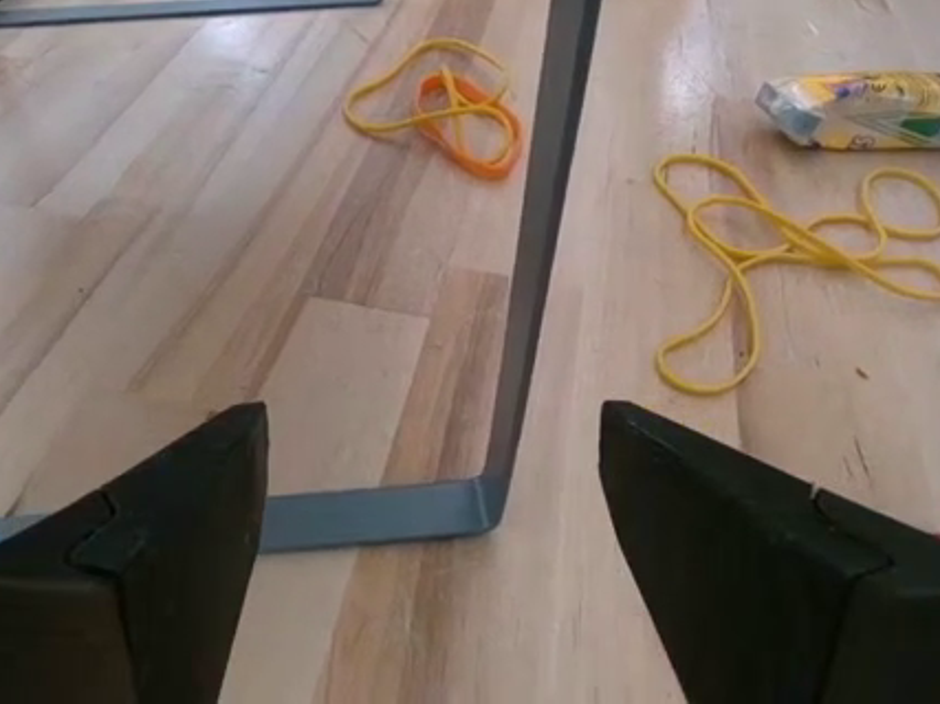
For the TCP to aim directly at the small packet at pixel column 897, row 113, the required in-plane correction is 19 centimeters right and 4 centimeters up.
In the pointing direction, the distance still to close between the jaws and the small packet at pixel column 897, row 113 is 19 centimeters.
